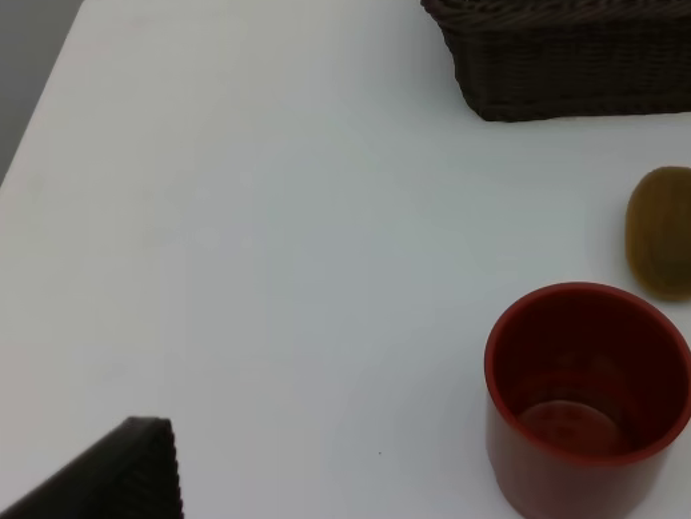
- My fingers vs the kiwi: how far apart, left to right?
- Right by 138 mm.
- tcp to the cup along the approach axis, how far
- About 233 mm.
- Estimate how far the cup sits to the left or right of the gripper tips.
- Right by 83 mm.
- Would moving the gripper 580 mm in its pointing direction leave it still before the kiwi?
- No.
